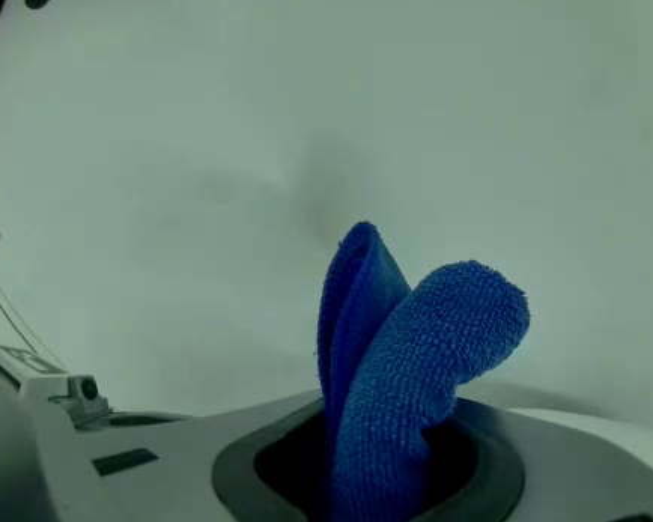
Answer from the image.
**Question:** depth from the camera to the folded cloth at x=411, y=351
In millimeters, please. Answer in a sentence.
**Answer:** The folded cloth at x=411, y=351 sits 60 millimetres from the camera.

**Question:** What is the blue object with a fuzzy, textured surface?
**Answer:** A folded cloth

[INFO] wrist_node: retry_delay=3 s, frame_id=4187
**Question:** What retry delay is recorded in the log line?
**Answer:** 3 s

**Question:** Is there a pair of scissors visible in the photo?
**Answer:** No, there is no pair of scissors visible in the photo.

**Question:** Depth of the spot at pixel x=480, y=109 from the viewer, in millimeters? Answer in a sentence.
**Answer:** The range from the camera to the spot at pixel x=480, y=109 is 169 millimetres.

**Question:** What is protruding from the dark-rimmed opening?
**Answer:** A blue cloth is protruding from the dark-rimmed opening.

